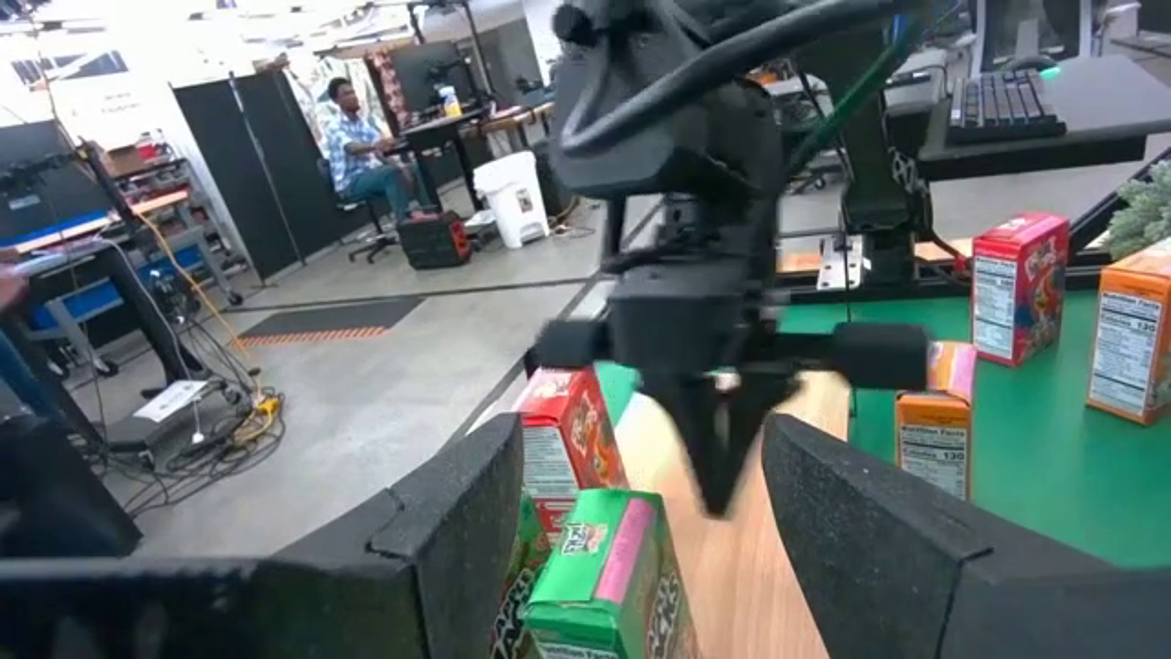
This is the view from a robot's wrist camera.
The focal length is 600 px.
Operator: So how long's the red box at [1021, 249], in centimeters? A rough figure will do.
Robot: 14 centimetres
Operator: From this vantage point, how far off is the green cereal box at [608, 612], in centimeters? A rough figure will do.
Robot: 23 centimetres
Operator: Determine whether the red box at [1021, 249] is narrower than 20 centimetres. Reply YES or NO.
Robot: YES
